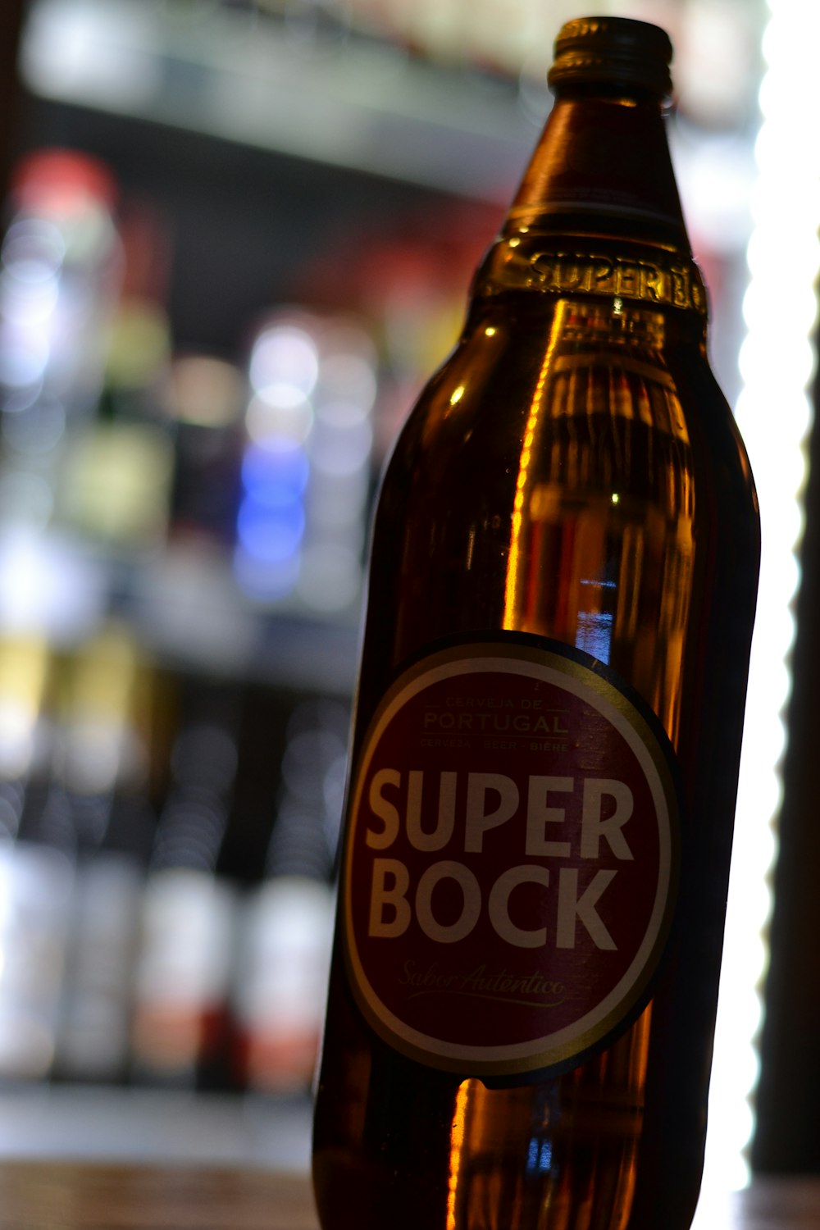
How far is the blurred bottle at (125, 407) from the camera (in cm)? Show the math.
Endpoints: (145, 209), (110, 544)
True span ≈ 18.2 cm
Apparent span = √((145 - 110)² + (544 - 209)²) = 337 px
Focal length ≈ 3610 px
Depth = focal length · true span / apparent span = 3610 · 18.2 / 337 = 195.0 cm
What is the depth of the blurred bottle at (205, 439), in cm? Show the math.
Endpoints: (206, 356), (206, 540)
True span ≈ 9.9 cm
Apparent span = 540 - 356 = 184 px
Depth = focal length · true span / apparent span = 3610 · 9.9 / 184 = 194.2 cm
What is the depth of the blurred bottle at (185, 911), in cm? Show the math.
Endpoints: (208, 696), (175, 1080)
True span ≈ 19.8 cm
Apparent span = √((208 - 175)² + (1080 - 696)²) = 385 px
Depth = focal length · true span / apparent span = 3610 · 19.8 / 385 = 185.7 cm
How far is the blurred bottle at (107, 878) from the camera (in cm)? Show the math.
Endpoints: (110, 626), (81, 1078)
True span ≈ 25.5 cm
Apparent span = √((110 - 81)² + (1078 - 626)²) = 453 px
Depth = focal length · true span / apparent span = 3610 · 25.5 / 453 = 203.2 cm
